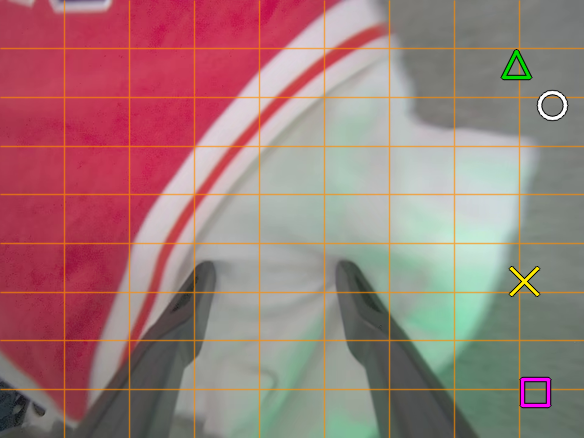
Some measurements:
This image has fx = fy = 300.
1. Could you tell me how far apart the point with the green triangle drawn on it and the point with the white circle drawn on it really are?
roughly 0.7 in
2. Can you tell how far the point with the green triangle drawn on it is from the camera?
I'd estimate 3.9 in.
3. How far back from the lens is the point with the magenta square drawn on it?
Looks like 4.3 in.
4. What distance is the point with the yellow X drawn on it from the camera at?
4.3 in from the camera.
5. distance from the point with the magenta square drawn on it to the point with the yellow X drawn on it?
Approximately 1.6 in.
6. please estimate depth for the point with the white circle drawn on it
It's roughly 3.9 in from the lens.
